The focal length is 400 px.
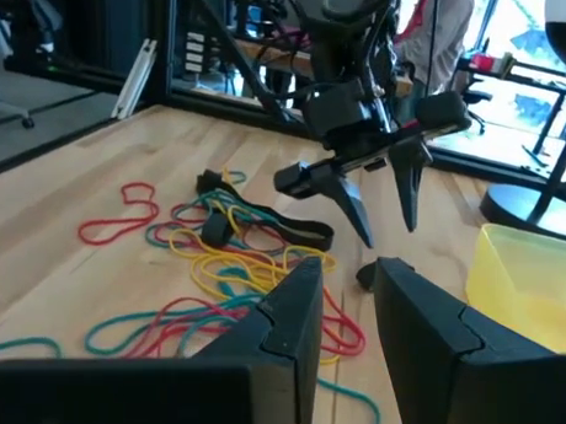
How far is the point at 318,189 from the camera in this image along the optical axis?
1.239 feet

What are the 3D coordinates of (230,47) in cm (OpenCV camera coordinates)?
(-8.8, -28.1, 69.2)

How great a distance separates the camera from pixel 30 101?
2.972 meters

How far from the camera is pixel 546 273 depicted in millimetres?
377

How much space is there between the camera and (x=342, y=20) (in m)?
0.308

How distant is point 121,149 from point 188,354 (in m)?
0.355

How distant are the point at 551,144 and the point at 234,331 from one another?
175.23 inches

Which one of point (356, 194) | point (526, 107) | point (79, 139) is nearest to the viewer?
point (356, 194)

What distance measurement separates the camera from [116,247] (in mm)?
358

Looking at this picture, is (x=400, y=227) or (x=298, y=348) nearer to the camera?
(x=298, y=348)

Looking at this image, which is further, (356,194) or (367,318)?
(356,194)

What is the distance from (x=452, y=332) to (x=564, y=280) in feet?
1.327

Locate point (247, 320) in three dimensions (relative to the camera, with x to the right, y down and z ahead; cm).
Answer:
(-0.6, 1.9, 7.1)

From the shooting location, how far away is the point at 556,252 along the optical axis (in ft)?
1.218

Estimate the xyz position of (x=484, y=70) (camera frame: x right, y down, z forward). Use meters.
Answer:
(1.812, -1.276, 3.459)

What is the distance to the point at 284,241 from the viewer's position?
40.7cm

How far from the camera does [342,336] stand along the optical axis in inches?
11.98

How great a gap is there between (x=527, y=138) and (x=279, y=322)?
4.477 metres

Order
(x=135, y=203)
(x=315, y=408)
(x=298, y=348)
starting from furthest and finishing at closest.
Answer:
(x=135, y=203)
(x=315, y=408)
(x=298, y=348)

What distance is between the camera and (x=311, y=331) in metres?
0.073

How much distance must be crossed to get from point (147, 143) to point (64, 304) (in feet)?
1.065

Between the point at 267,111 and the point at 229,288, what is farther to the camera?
the point at 267,111

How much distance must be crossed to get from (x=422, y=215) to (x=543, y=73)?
12.778 feet
